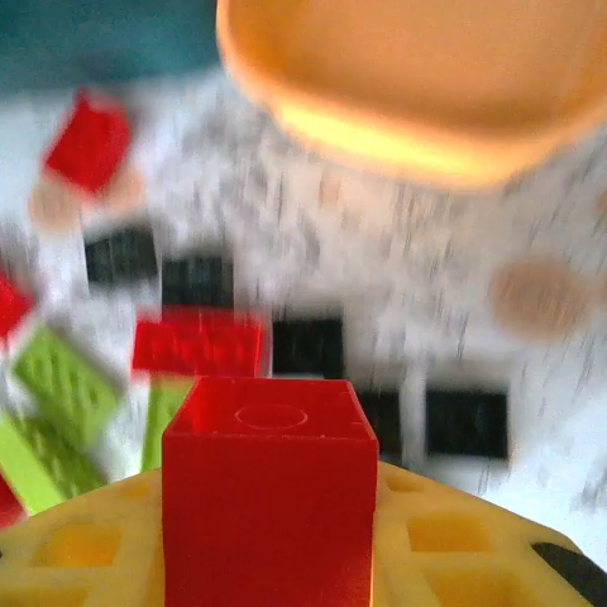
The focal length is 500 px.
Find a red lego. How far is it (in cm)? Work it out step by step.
Location: (269, 460)
Opposite edges: (163, 491), (376, 491)
Apparent size = 376 − 163 = 213 px
Physical size ≈ 2.8 cm
Depth = focal length × physical size ÷ apparent size = 500 × 2.8 ÷ 213 = 6.6 cm
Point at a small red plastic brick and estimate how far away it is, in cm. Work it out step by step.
Location: (86, 154)
Opposite edges: (73, 182), (113, 102)
Apparent size = √((113 − 73)² + (182 − 102)²) = 89 px
Physical size ≈ 4.8 cm
Depth = focal length × physical size ÷ apparent size = 500 × 4.8 ÷ 89 = 27.0 cm
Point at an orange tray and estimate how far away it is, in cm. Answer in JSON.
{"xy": [440, 91], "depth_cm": 24.0}
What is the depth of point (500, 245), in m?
0.225
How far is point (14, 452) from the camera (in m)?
0.238
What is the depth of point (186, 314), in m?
0.241
